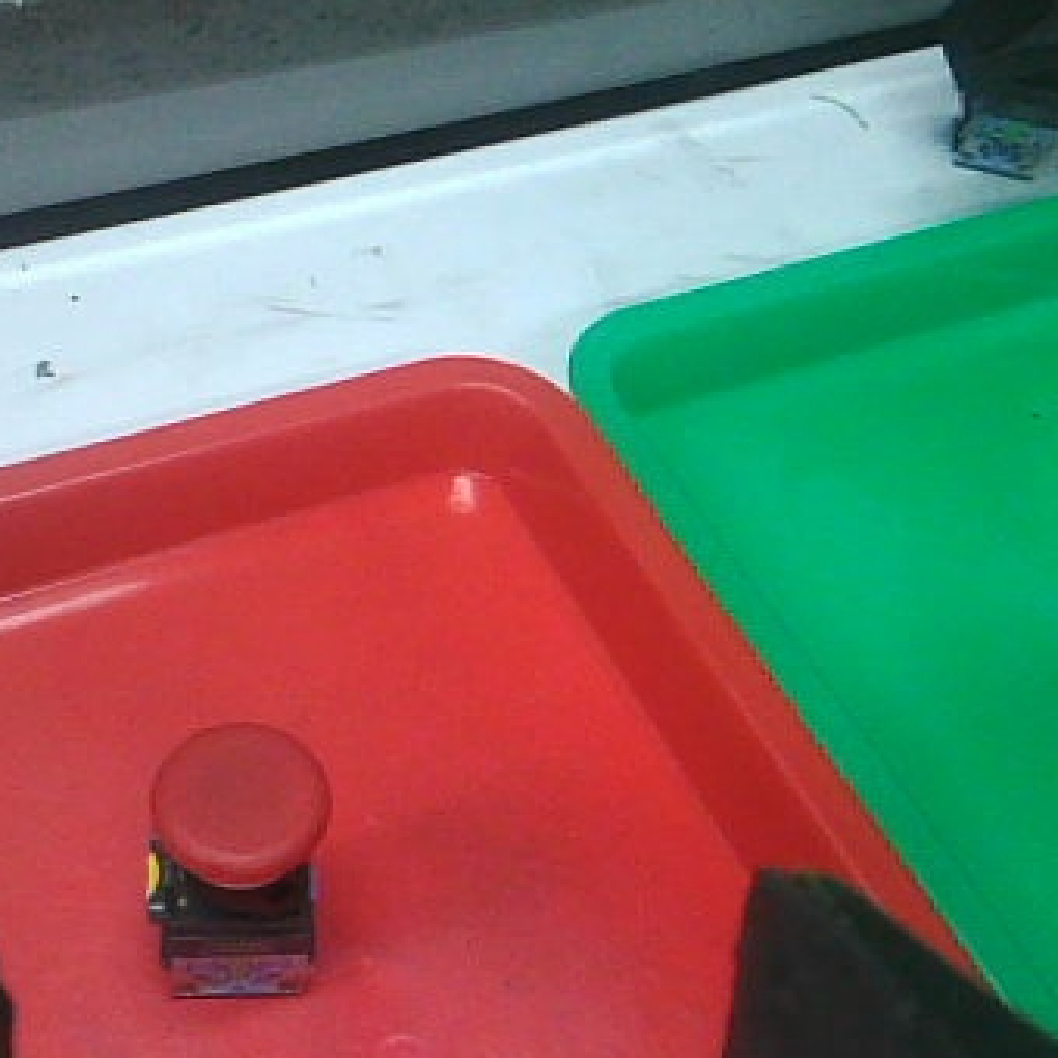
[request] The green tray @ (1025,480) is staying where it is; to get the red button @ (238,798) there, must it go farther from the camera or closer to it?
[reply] farther
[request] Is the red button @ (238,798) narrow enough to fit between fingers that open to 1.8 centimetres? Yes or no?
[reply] no
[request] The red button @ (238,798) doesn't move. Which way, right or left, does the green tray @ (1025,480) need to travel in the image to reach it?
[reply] left
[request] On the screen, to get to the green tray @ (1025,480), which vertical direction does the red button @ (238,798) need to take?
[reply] up
